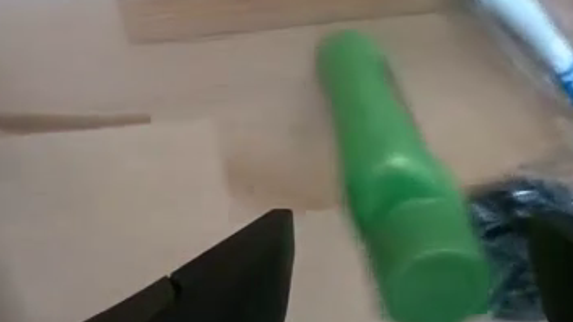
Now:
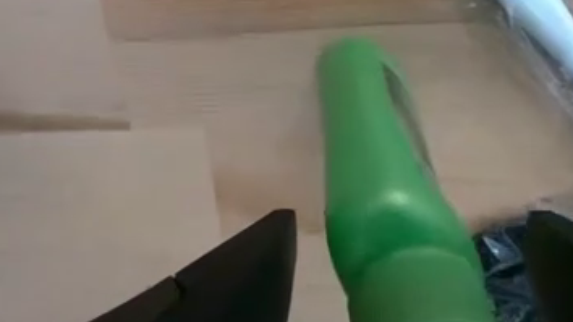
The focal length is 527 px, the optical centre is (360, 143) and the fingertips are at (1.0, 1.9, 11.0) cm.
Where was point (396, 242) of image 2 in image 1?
[400, 195]
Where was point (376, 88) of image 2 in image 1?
[372, 73]
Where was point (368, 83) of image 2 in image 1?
[365, 70]
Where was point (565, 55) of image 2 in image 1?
[532, 38]
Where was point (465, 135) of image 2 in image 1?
[449, 111]
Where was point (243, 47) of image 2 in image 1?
[249, 44]
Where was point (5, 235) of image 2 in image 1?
[34, 225]
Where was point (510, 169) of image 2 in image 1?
[491, 140]
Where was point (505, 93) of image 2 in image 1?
[482, 73]
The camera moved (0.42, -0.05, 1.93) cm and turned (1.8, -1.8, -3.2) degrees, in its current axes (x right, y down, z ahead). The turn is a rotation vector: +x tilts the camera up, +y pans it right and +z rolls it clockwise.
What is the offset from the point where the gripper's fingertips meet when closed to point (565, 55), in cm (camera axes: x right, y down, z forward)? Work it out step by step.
Same point in image 1: (532, 38)
Lens distortion: small
With the camera's turn undone = (532, 38) rotated by (-1.8, 1.8, 3.2) degrees = (555, 64)
Disparity in x = 555 - 565 = -10 px
Pixels from centre = 555 - 360 = 195 px
Depth = (focal length × move right - pixels from centre × move ahead) / disparity = (527 × 0.42 - 195 × 1.93) / (-10) = (221.34 - 376.35) / (-10) = -155.01 / (-10) = 15.5 cm
Right of the camera = (x - centre x) × depth / focal length = (565 - 360) × 15.5 / 527 = 6.0 cm
Down from the camera = (y - centre y) × depth / focal length = (55 - 143) × 15.5 / 527 = -2.6 cm
From the fingertips = (right, down, depth) - fingertips = (6.0, -2.6, 15.5) - (1.0, 1.9, 11.0) = (5.0, -4.5, 4.5) cm
Between the fingers? no
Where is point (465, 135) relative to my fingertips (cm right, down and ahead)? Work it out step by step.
Same point in image 1: (449, 111)
Lens distortion: small
With the camera's turn undone = (449, 111) rotated by (-1.8, 1.8, 3.2) degrees = (467, 133)
Disparity in x = 467 - 465 = 2 px, too small to triangulate
Depth by eye ≈ 16.6 cm
Right of the camera = (x - centre x) × depth / focal length = (465 - 360) × 16.6 / 527 = 3.3 cm
Down from the camera = (y - centre y) × depth / focal length = (135 - 143) × 16.6 / 527 = -0.3 cm
From the fingertips = (right, down, depth) - fingertips = (3.3, -0.3, 16.6) - (1.0, 1.9, 11.0) = (2.3, -2.2, 5.6) cm
Between the fingers? no
